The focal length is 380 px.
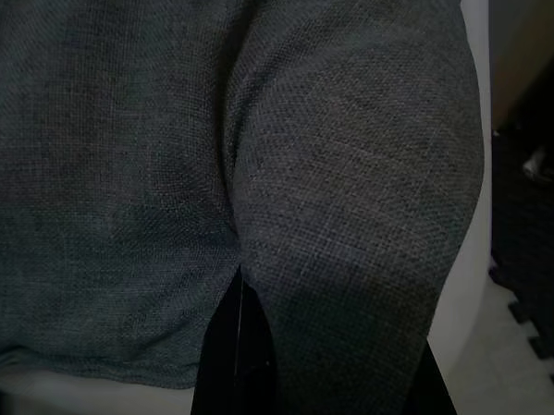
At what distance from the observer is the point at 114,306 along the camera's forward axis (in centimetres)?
10.5

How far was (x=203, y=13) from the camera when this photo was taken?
0.09 meters

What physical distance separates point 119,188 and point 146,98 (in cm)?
2.4

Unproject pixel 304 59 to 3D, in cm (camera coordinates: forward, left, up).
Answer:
(8.2, -0.6, 3.3)

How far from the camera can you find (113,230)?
0.10 m

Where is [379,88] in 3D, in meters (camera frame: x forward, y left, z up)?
(0.077, -0.021, 0.025)

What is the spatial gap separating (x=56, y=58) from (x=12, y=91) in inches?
0.54

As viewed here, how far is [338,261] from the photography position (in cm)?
6.1

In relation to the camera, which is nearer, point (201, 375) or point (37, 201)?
point (201, 375)

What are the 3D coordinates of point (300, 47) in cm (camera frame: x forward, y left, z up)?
(8.3, -0.5, 3.6)

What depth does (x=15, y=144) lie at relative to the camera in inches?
3.54

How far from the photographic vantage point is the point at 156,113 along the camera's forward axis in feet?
0.31

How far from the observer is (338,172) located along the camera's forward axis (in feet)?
0.22

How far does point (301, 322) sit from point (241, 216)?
0.02 meters

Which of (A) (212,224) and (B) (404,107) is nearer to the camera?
(B) (404,107)

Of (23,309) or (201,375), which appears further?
(23,309)

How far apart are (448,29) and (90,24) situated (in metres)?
0.09

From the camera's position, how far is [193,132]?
0.09 meters

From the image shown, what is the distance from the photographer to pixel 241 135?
0.278 ft
